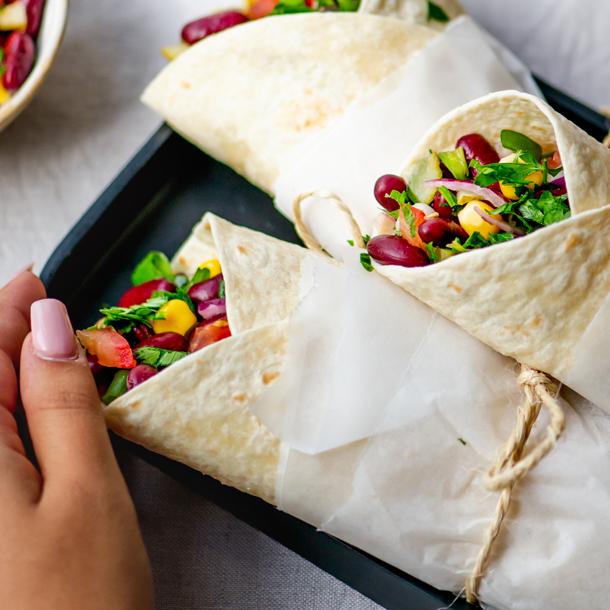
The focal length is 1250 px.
Less than 640 mm from the camera: is that where the tortilla wrap at (x=426, y=454) is? Yes or no? -> yes
Tell me how far into the scene the flour tortilla at (x=224, y=367) sits, measured from the camera. Use millimeters. No need to be exact. -> Estimated at 328 mm.
Could you figure out which of point (x=190, y=184) and point (x=521, y=263) is farther away? -> Probably point (x=190, y=184).
What's the z-distance of point (x=397, y=413) from the camera (millimeters)? No need to be exact. -> The depth is 327 mm.
Point (x=607, y=473) is less than 180 mm from camera, true? Yes or no? -> no
